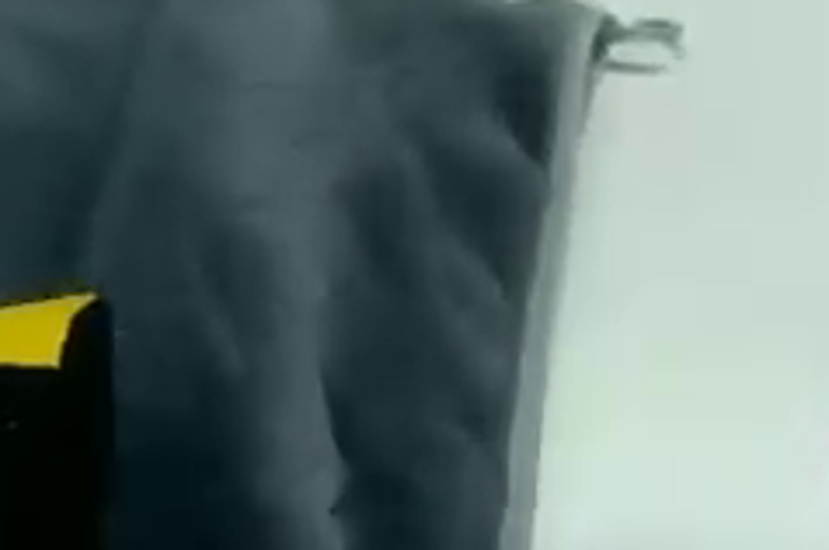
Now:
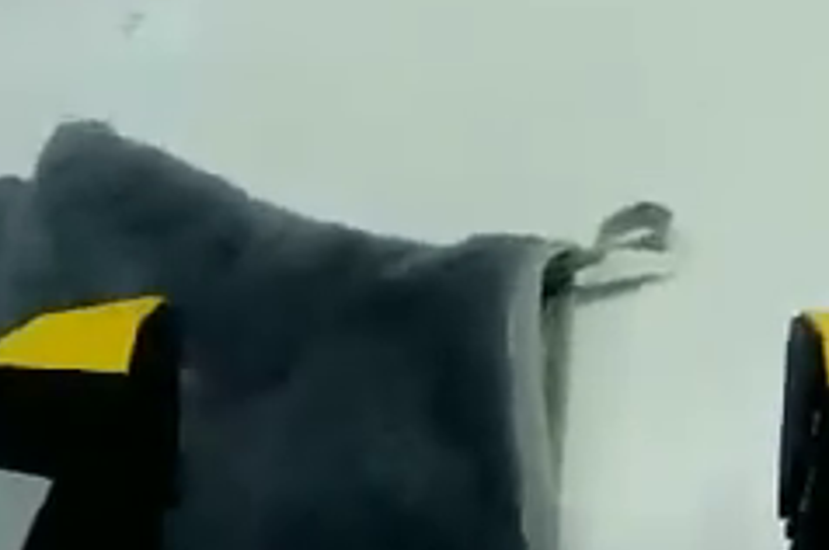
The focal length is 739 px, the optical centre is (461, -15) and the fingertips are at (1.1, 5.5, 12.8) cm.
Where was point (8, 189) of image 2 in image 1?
out of view
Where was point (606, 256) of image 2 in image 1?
[635, 39]
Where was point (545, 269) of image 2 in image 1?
[596, 29]
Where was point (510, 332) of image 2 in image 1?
[565, 65]
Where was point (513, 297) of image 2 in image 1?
[570, 40]
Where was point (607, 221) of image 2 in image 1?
[639, 21]
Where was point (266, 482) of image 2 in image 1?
[371, 130]
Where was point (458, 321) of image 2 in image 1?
[528, 45]
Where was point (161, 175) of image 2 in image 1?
out of view
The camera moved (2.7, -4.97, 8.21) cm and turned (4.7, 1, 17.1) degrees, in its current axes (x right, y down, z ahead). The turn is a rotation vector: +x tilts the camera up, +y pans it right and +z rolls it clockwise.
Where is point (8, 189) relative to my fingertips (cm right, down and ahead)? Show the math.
In image 1: out of view, so can't triangulate
Estimated depth ≈ 23.5 cm
Right of the camera ≈ -17.3 cm
Down from the camera ≈ 7.8 cm
Offset = (right, down, depth) - fingertips = (-17.3, 7.8, 23.5) - (1.1, 5.5, 12.8) = (-18.4, 2.3, 10.7) cm
Would the fingertips close on that exact spot? no
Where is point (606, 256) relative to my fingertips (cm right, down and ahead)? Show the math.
In image 1: (635, 39)
Lens distortion: noticeable, but triangulation still works here
With the camera's turn undone = (635, 39) rotated by (-4.7, -1, -17.1) degrees = (640, 47)
Shift in y = 47 - 256 = -209 px
Pixels from centre = 47 - (-15) = 62 px
Depth = (focal length · move down - pixels from centre · move ahead) / shift = (739 · (-4.97) - 62 · 8.21) / (-209) = (-3672.83 - 509.02) / (-209) = -4181.85 / (-209) = 20.0 cm
Right of the camera ≈ 4.2 cm
Down from the camera ≈ 7.8 cm
Offset = (right, down, depth) - fingertips = (4.2, 7.8, 20.0) - (1.1, 5.5, 12.8) = (3.1, 2.3, 7.2) cm
Would the fingertips close on that exact spot? no
